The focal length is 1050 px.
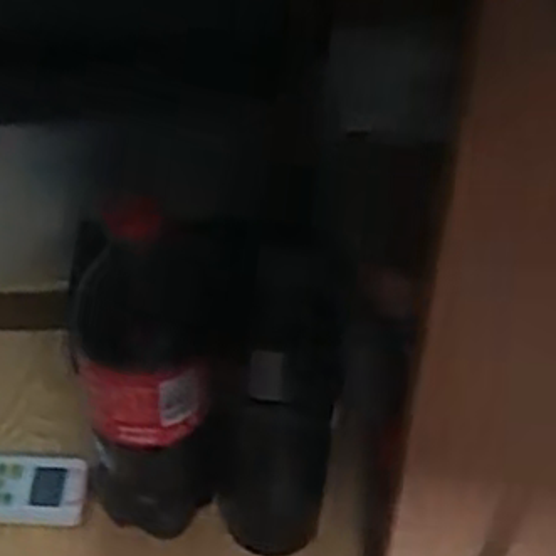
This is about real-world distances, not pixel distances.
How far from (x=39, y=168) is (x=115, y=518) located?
0.983 feet

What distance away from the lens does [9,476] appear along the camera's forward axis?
0.786 m

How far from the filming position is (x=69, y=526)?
0.765 m

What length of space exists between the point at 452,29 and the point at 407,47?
42mm

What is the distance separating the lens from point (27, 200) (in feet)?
3.055

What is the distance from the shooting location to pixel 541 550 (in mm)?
568

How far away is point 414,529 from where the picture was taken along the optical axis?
22.12 inches

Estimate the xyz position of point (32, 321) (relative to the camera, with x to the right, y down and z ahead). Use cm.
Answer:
(-21.6, 3.9, 91.2)

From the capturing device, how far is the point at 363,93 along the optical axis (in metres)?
0.675

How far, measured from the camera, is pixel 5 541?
0.765 meters

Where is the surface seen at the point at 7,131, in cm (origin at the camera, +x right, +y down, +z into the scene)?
(-21.7, -11.7, 82.9)

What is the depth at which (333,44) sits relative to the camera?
63.1 cm

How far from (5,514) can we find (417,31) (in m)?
0.458

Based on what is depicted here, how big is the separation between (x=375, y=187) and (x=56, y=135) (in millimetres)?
249

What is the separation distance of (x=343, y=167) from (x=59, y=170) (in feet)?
0.800

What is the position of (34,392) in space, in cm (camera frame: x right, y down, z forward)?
(-20.6, 9.7, 87.3)

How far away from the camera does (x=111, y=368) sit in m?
0.643
